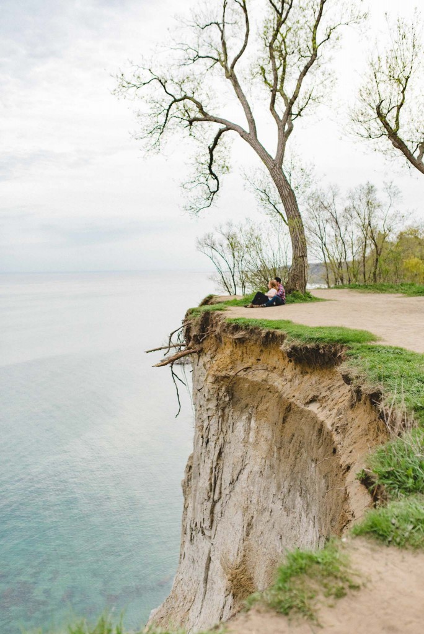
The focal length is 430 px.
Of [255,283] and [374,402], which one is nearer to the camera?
[374,402]

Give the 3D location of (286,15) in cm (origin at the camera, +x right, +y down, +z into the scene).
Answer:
(277, -1127, 1608)

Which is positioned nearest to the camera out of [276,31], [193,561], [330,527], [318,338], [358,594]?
[358,594]

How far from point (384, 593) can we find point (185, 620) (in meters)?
9.20

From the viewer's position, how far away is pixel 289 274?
15836mm

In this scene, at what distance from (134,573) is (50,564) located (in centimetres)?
311

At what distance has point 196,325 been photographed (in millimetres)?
10734

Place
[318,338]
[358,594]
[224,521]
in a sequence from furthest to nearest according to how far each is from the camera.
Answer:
[224,521] → [318,338] → [358,594]

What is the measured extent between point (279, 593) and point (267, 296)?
11.5m

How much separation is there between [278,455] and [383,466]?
379cm

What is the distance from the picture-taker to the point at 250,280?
20734 mm

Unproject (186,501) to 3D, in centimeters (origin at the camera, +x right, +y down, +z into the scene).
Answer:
(-67, 481, 1122)

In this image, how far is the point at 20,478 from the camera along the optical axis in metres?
20.1

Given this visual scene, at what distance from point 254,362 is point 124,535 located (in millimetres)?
12898

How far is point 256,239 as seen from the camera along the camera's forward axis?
1931 centimetres

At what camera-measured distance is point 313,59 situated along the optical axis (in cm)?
1609

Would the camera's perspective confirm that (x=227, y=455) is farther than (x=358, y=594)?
Yes

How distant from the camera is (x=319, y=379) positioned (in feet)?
21.2

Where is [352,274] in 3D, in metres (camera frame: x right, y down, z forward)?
(10.58, -3.20, 32.44)

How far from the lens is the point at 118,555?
16.5m

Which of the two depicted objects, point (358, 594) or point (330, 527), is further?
point (330, 527)

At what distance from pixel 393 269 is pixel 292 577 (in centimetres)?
3258

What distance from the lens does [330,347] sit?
643cm
